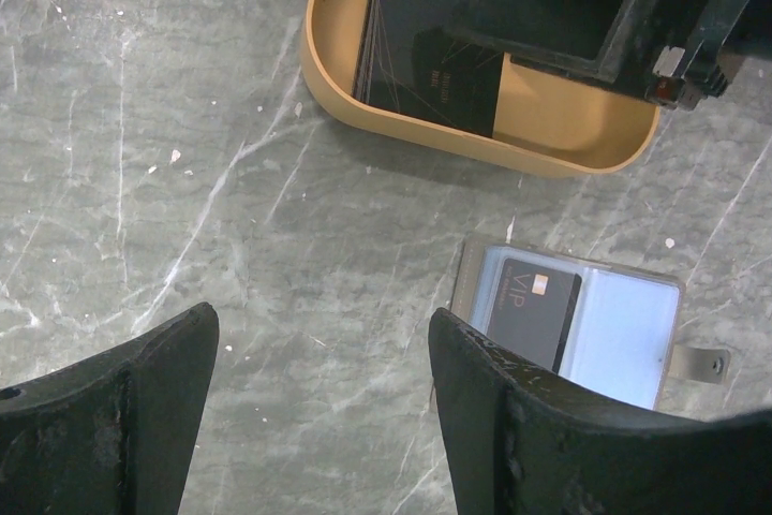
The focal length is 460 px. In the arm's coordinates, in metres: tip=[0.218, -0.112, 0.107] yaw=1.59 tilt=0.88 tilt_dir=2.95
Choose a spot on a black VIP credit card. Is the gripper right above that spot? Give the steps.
Black VIP credit card: pixel (536, 299)
Where the gripper would land: (282, 286)
Error right in the image ≈ 0.144 m
Error up in the image ≈ -0.008 m
Image right, in the arm's axes = (cos(yaw), sin(yaw)) = (cos(1.59), sin(1.59)) = (-0.019, 1.000)
Image up, in the arm's axes = (-sin(yaw), cos(yaw)) = (-1.000, -0.019)
Move = error right × image right + error up × image up = 0.144 × (-0.019, 1.000) + (-0.008) × (-1.000, -0.019) = (0.005, 0.144) m
Goal = tip + move = (0.218, -0.112) + (0.005, 0.144) = (0.223, 0.032) m
Distance to move = √(0.005² + 0.144²) = 0.144 m
Lined up (within 0.02 m)? 0.144 ≥ 0.02, so no
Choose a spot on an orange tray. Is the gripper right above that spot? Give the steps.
Orange tray: pixel (574, 129)
Where the gripper would land: (282, 286)
Error right in the image ≈ 0.169 m
Error up in the image ≈ 0.093 m
Image right, in the arm's axes = (cos(yaw), sin(yaw)) = (cos(1.59), sin(1.59)) = (-0.019, 1.000)
Image up, in the arm's axes = (-sin(yaw), cos(yaw)) = (-1.000, -0.019)
Move = error right × image right + error up × image up = 0.169 × (-0.019, 1.000) + 0.093 × (-1.000, -0.019) = (-0.096, 0.167) m
Goal = tip + move = (0.218, -0.112) + (-0.096, 0.167) = (0.122, 0.055) m
Distance to move = √((-0.096)² + 0.167²) = 0.193 m
Lined up (within 0.02 m)? 0.193 ≥ 0.02, so no
